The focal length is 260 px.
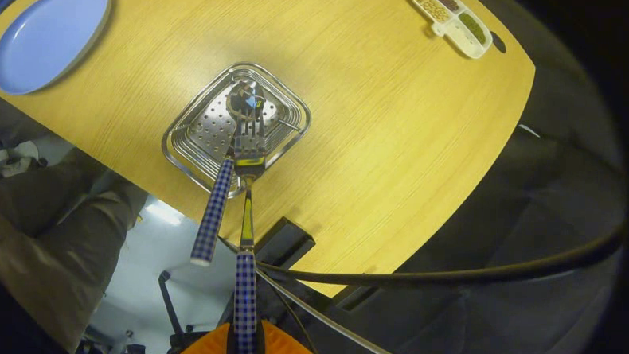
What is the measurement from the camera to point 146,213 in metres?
0.952

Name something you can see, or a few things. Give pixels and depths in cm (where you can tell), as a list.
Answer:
- black block [285, 240]: 31.5 cm
- spoon [212, 208]: 15.6 cm
- wooden table [369, 128]: 31.0 cm
- blue plate [49, 36]
- fork [247, 304]: 11.8 cm
- square wire cutlery holder [186, 158]

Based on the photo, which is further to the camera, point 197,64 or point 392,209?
point 392,209

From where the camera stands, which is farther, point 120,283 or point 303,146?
point 120,283

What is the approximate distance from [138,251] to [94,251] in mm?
803

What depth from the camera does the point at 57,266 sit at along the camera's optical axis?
0.223m

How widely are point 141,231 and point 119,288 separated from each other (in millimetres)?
475

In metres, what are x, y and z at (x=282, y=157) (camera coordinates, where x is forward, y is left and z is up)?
(0.296, 0.036, 0.026)

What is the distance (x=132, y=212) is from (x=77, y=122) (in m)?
0.476

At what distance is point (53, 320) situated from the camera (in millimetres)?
150

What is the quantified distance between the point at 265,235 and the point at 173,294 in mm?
1175

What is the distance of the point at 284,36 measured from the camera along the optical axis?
0.836ft

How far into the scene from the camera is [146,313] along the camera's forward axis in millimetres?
1061

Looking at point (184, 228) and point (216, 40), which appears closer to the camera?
point (216, 40)

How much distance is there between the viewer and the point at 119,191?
56.5cm

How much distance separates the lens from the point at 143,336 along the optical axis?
1092 mm

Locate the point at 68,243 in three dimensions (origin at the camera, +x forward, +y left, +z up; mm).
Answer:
(289, 419, -111)

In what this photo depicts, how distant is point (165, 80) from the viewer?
0.235 metres
